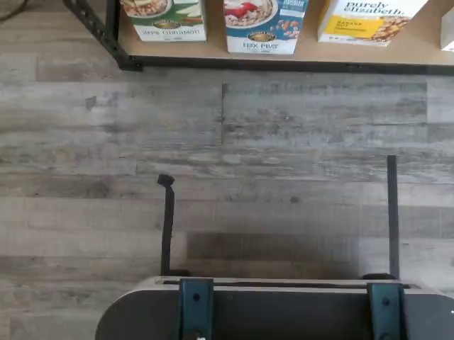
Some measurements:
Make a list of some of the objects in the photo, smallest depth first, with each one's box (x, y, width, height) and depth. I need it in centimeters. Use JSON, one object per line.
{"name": "blue cereal box", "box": [224, 0, 85, 55], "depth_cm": 71.2}
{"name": "white yellow granola box", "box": [319, 0, 109, 46], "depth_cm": 71.9}
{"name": "white yellow granola box", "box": [120, 0, 86, 42], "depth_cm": 73.3}
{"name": "wooden shelf", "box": [119, 0, 335, 66], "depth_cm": 82.5}

